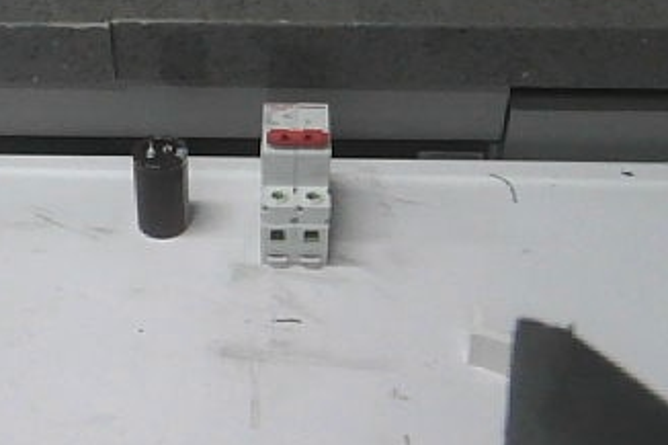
Operator: Turned a quarter turn counterclockwise, would the breaker sit above the black cylinder seen at (158, 158) in the picture?
Robot: yes
Operator: Numbering them 1 and 2 from the left in this photo, which gets number 1, the breaker or the black cylinder seen at (158, 158)?
Robot: the black cylinder
